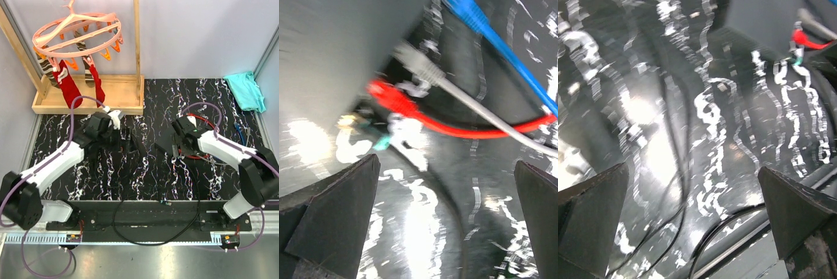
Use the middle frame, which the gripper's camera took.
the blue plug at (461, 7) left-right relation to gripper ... right
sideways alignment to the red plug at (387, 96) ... left 37 mm
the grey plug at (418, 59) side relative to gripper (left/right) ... left
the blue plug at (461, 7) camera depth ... 145 mm
